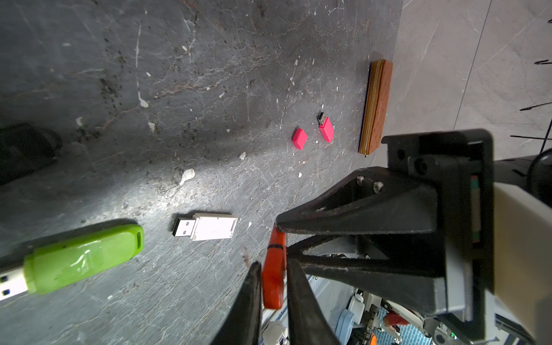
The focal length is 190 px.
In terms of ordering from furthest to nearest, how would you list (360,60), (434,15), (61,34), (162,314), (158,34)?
(434,15) > (360,60) > (162,314) > (158,34) > (61,34)

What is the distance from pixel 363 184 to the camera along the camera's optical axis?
121mm

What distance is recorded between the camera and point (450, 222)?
8.5 cm

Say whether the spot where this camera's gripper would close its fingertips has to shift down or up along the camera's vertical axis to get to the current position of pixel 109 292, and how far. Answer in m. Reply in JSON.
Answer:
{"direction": "down", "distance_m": 0.020}

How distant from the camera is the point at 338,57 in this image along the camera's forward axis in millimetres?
284

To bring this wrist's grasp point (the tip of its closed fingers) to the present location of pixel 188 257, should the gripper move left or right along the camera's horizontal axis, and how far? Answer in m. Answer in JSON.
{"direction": "left", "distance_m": 0.068}

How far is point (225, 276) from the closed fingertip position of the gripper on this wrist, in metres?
0.119

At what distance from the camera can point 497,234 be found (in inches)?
3.36

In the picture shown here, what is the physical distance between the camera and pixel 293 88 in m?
0.214

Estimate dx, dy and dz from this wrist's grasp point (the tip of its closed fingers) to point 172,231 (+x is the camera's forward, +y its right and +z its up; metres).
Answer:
(0.042, -0.073, 0.006)

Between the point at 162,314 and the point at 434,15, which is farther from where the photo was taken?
the point at 434,15

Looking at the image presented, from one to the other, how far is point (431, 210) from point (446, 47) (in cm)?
68.2

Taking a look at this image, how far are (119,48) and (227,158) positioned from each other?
9.0 centimetres

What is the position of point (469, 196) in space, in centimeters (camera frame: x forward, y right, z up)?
(8.5, 8.5, -1.3)

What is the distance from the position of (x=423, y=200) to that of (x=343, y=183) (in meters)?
0.046

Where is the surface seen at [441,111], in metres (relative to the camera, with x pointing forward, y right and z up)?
(0.564, 0.488, 0.146)

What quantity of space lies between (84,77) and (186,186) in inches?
2.99

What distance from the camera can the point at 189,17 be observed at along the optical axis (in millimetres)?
117

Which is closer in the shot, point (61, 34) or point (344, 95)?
point (61, 34)

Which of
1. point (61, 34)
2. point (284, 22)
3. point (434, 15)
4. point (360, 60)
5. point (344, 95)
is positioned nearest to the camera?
point (61, 34)

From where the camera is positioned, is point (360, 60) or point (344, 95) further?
point (360, 60)

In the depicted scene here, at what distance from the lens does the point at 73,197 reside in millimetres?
93

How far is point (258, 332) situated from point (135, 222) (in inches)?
3.77

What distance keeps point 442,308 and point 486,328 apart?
24 millimetres

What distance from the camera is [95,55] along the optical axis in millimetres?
89

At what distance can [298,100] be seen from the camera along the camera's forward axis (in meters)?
0.226

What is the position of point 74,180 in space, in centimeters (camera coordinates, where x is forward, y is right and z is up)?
(9.2, -9.6, -0.7)
